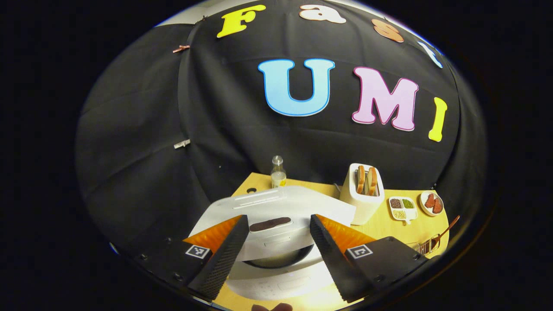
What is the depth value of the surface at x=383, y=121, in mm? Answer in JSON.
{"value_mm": 460}
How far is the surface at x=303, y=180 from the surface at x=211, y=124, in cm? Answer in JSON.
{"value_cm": 61.2}
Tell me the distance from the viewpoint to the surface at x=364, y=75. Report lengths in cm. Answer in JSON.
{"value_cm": 39.0}
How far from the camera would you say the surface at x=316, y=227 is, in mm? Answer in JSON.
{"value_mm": 124}
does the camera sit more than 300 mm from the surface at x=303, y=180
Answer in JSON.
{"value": true}
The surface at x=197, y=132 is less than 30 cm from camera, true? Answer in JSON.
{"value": false}
